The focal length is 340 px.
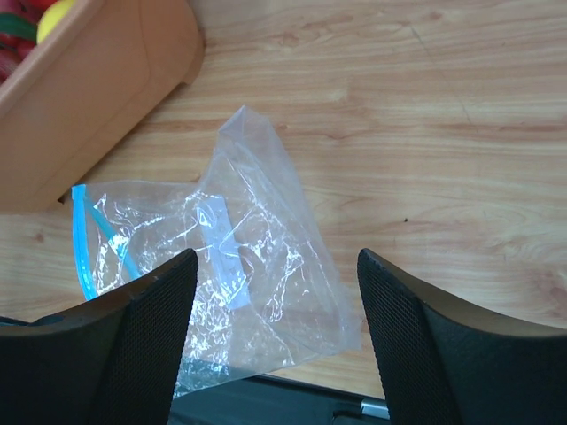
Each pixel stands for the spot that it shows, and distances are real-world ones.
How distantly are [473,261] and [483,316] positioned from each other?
0.257m

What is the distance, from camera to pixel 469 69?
315 mm

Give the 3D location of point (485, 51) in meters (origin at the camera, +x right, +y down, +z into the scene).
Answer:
(0.189, -0.146, 0.312)

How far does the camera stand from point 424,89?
1.068ft

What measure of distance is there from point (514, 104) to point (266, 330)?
31.7 centimetres

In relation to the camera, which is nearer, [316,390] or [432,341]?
[432,341]

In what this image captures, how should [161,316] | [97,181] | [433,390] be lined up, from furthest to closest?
[97,181] → [161,316] → [433,390]

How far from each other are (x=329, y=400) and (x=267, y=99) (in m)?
0.315

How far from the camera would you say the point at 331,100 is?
0.353 m

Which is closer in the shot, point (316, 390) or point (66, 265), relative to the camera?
point (316, 390)

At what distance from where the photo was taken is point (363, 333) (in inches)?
12.78

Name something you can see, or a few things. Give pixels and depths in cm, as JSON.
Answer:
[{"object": "zip-top bag", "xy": [239, 283], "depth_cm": 36.8}, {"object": "tabletop", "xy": [399, 132], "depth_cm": 33.0}]

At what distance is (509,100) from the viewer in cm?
30.2

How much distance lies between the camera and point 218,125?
393 mm

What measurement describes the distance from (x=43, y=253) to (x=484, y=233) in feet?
1.734

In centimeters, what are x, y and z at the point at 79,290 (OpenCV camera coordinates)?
(-25.8, 10.3, 43.7)

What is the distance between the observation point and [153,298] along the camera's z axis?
9.8 cm

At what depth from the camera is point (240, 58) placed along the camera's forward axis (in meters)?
0.391
